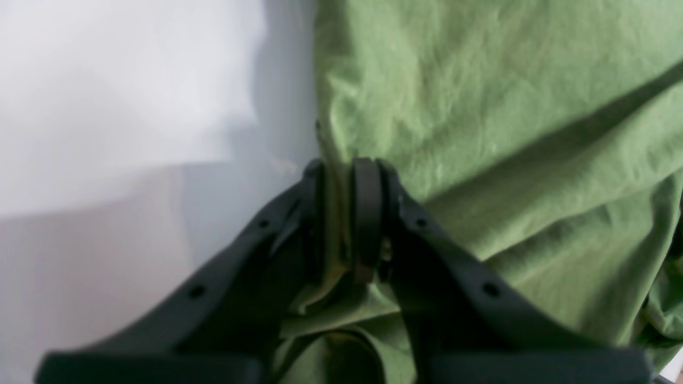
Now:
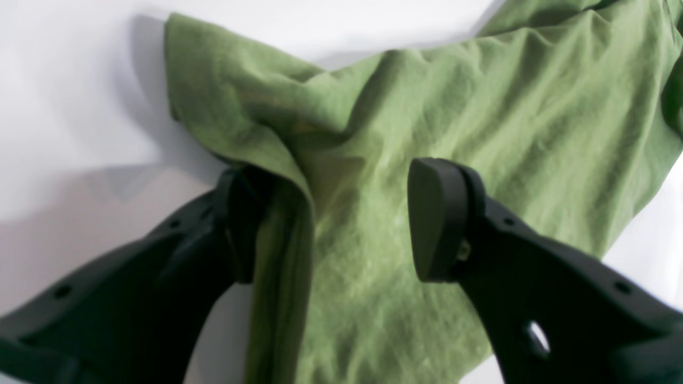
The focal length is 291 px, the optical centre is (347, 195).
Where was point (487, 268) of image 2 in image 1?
on the gripper
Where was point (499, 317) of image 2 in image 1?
on the gripper
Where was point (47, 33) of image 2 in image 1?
out of view
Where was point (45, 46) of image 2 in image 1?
out of view
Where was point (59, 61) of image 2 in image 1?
out of view
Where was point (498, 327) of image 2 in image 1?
on the gripper
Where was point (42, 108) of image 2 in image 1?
out of view
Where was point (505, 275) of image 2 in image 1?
on the gripper
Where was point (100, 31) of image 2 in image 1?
out of view
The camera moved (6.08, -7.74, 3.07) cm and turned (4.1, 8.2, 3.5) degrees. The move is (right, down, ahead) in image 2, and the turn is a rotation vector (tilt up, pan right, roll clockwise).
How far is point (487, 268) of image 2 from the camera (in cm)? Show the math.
In image 1: it moves with the camera, so can't triangulate
Estimated depth ≈ 7.8 cm
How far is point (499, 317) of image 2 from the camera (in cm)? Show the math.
In image 1: it moves with the camera, so can't triangulate
Estimated depth ≈ 7.7 cm
